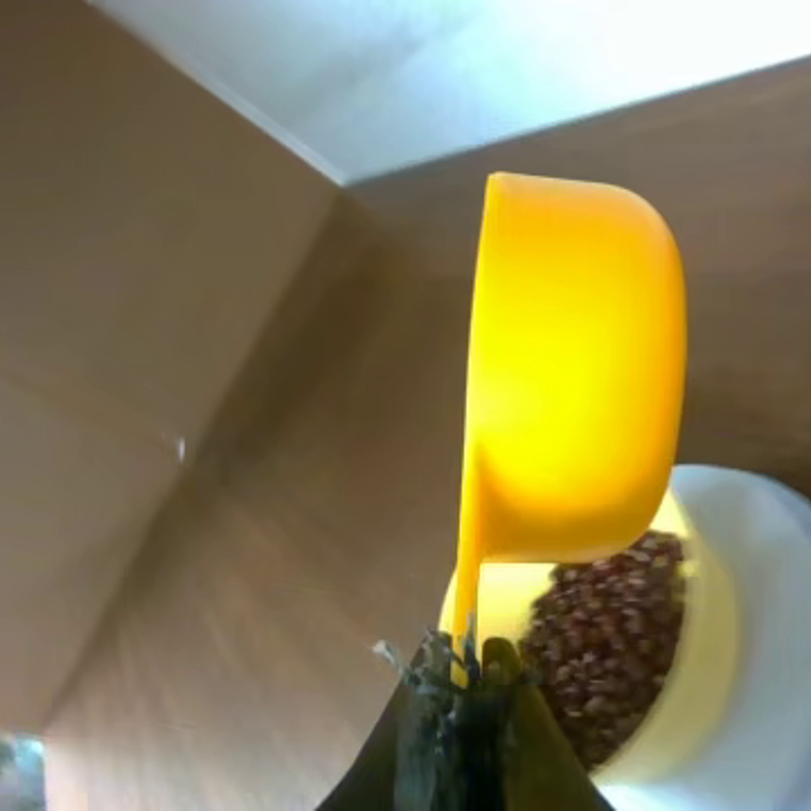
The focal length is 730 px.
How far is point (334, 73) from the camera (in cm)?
72.9
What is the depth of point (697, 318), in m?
0.393
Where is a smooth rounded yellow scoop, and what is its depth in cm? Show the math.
Position in the image: (577, 323)
Endpoints: (468, 405), (679, 419)
Span in pixels = sqrt((679 - 468)**2 + (419 - 405)**2) = 211 px
Actual span ~ 2.8 cm
Distance from the camera = focal length * actual span / span in pixels = 730 * 2.8 / 211 = 9.7 cm
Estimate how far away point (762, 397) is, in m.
0.337
